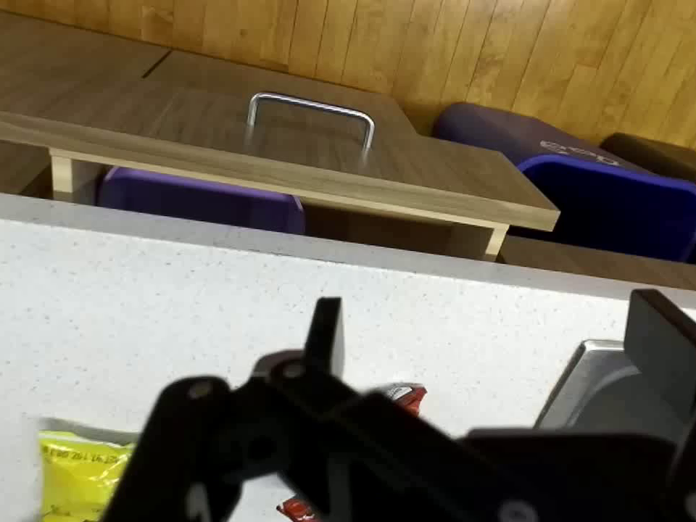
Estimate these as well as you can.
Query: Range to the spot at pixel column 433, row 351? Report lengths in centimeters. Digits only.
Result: 44.8
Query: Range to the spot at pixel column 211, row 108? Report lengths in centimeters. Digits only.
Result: 46.4
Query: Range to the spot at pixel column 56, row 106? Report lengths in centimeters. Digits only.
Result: 39.7
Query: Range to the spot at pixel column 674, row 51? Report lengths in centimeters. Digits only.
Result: 108.8
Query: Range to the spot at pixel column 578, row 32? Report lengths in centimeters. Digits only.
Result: 105.9
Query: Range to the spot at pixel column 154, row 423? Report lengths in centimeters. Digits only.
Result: 10.2
